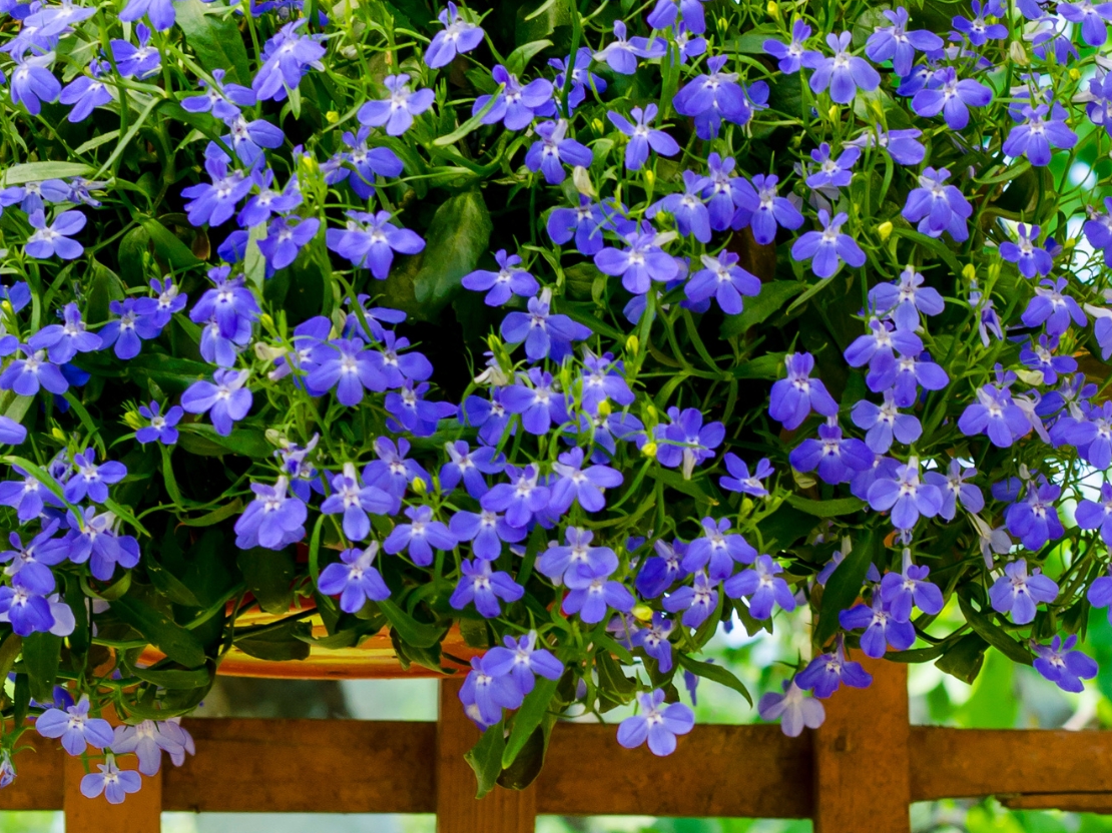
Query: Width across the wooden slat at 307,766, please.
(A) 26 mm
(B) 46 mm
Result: A
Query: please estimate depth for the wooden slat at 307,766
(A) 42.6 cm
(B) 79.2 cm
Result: B
